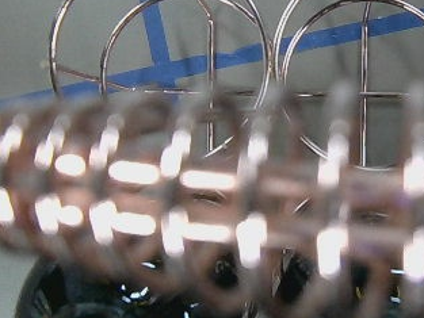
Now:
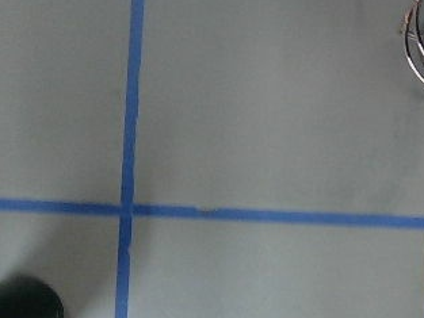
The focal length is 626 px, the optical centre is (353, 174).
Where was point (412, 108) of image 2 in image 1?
out of view
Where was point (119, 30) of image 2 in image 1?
out of view
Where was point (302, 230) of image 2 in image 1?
out of view
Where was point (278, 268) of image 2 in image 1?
out of view
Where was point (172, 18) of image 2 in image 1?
out of view
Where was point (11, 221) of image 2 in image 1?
out of view
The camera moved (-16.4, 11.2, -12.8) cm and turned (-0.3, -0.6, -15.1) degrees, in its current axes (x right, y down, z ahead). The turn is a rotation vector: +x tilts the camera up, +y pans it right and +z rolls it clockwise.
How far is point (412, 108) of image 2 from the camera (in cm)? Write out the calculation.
In image 1: out of view, so can't triangulate
Depth by eye ≈ 48.7 cm
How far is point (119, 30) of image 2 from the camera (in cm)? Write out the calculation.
In image 1: out of view, so can't triangulate
Depth by eye ≈ 48.3 cm
